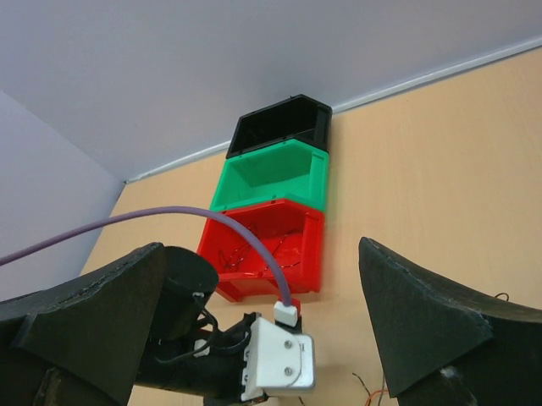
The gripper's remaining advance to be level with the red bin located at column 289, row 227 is twenty-two centimetres.
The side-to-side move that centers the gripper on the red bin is three centimetres right.
